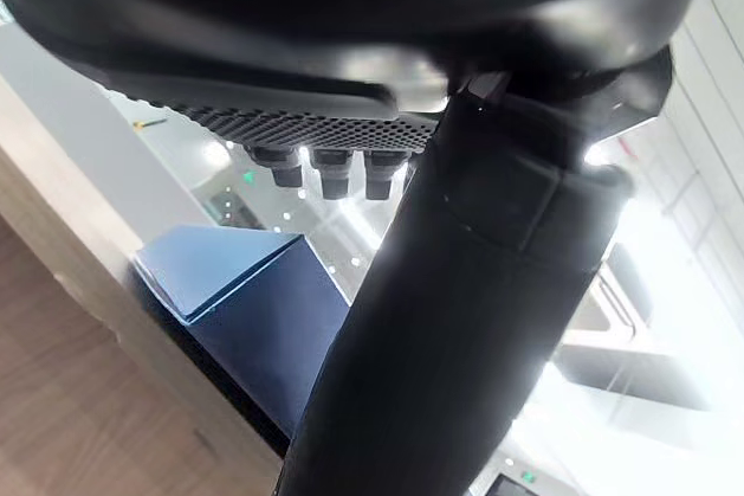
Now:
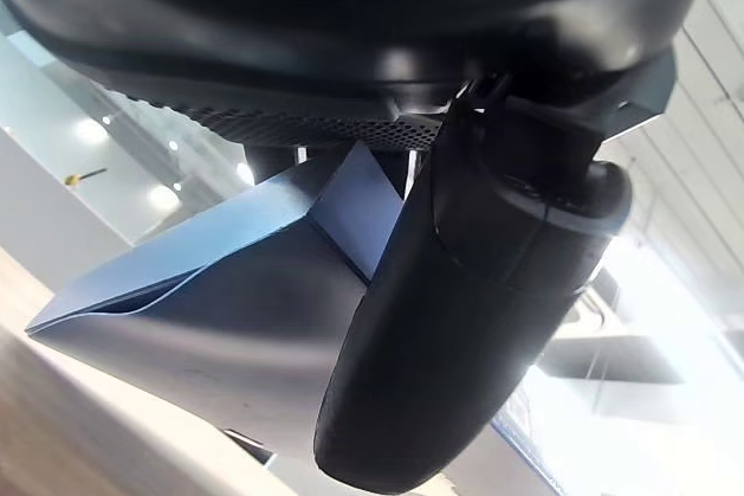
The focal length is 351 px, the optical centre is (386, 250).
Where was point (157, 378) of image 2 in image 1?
hidden
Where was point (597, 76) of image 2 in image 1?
on the gripper
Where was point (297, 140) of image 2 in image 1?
on the gripper
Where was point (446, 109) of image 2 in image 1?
on the gripper
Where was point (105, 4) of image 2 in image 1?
on the gripper
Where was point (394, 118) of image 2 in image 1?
on the gripper
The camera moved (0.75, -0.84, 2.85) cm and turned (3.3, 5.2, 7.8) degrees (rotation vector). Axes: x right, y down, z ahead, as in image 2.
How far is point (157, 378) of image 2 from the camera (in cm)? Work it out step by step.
Same point in image 1: hidden, so can't triangulate
Estimated depth ≈ 16.3 cm
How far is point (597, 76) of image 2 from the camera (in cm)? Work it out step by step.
Same point in image 1: it moves with the camera, so can't triangulate
Estimated depth ≈ 4.4 cm
